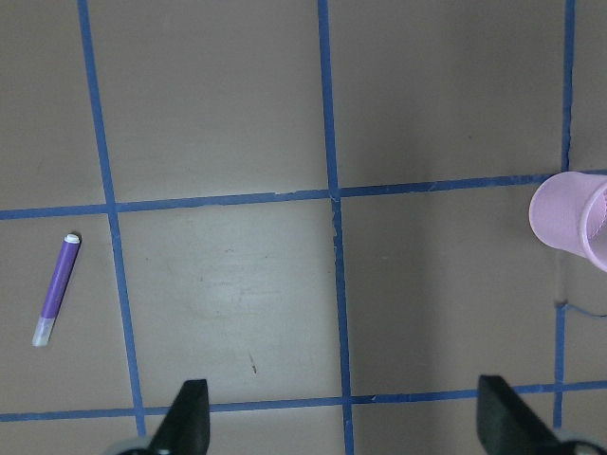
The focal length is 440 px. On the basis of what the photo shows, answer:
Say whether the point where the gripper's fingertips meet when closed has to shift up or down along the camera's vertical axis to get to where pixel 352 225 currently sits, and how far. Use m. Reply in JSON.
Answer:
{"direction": "up", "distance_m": 0.062}

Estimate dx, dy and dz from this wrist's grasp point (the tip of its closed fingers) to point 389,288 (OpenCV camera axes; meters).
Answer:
(0.079, 0.008, 0.322)

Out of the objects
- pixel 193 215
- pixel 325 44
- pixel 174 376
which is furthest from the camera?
pixel 174 376

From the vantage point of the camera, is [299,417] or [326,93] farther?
[299,417]

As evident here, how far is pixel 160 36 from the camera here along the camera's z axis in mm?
442

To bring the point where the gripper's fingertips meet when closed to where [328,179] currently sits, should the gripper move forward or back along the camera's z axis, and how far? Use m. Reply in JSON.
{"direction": "forward", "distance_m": 0.303}

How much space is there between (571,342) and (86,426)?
0.564m

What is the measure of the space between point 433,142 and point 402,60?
0.089 metres

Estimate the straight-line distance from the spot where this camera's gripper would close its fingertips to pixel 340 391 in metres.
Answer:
0.367

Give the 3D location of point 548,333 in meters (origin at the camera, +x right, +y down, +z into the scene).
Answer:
(0.269, 0.115, 0.487)

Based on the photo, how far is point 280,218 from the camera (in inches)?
18.54

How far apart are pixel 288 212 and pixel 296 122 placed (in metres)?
0.094

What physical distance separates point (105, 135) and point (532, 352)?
0.520 m

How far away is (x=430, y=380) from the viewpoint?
0.499 meters

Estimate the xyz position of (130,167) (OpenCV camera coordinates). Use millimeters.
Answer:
(-186, -66, 465)

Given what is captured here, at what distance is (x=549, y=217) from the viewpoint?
16.72 inches

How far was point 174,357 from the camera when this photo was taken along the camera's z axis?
1.639 ft

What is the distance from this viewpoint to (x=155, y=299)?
19.22 inches

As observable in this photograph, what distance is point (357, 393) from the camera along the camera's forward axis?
1.651ft

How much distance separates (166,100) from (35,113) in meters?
0.139

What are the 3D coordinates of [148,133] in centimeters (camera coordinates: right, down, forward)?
(-16.4, -10.0, 45.9)

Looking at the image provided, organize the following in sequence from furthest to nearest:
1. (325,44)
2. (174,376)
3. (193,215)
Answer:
(174,376), (193,215), (325,44)

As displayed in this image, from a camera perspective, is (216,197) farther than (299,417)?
No

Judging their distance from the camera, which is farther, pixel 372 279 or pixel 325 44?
pixel 372 279

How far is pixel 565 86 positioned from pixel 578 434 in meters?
0.392

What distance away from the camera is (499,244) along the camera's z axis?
18.56 inches

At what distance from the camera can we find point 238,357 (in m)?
0.498
